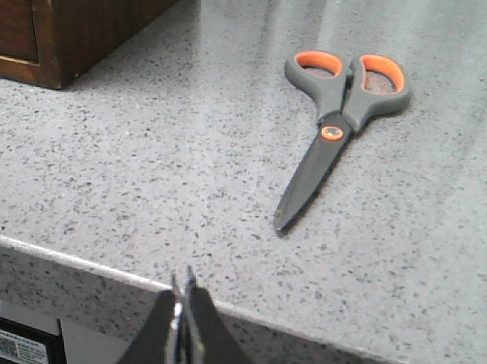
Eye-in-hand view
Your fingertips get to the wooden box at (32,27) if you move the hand eight centimetres to the left, six centimetres up and nineteen centimetres forward.
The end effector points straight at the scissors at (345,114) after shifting ten centimetres to the right and two centimetres up.
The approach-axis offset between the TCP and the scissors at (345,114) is seventeen centimetres.
